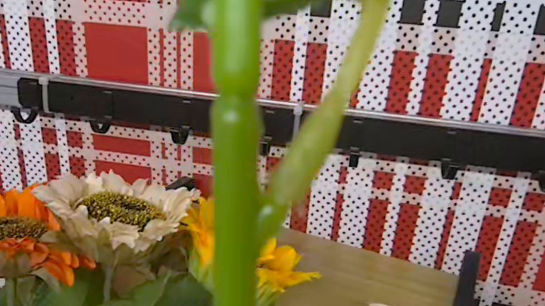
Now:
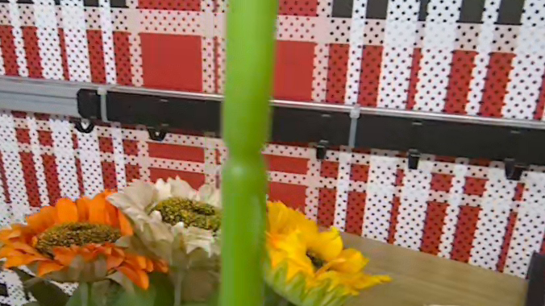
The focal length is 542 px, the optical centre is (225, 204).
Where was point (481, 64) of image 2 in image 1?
[421, 64]
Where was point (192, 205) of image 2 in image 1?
[122, 200]
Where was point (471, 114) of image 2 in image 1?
[411, 114]
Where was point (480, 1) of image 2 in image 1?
[420, 2]
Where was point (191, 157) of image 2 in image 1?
[137, 150]
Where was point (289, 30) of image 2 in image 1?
hidden
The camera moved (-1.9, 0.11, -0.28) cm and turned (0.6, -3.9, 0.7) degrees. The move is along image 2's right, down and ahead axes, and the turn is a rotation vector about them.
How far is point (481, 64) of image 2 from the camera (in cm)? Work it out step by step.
Same point in image 1: (421, 64)
Lens distortion: small, but non-square pixels can throw off triangulation
Estimated depth ≈ 48.6 cm
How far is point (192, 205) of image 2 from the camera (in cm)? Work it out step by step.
Same point in image 1: (122, 200)
Lens distortion: small
With the camera's turn undone = (122, 200) rotated by (-0.6, 3.9, -0.7) degrees = (160, 207)
Shift in x = 160 - 192 = -32 px
Pixels from centre = 160 - 225 = -65 px
Depth = (focal length * move right - pixels from centre * move ahead) / shift = (542 * (-1.9) - (-65) * (-0.28)) / (-32) = (-1029.8 - 18.2) / (-32) = -1048 / (-32) = 32.8 cm
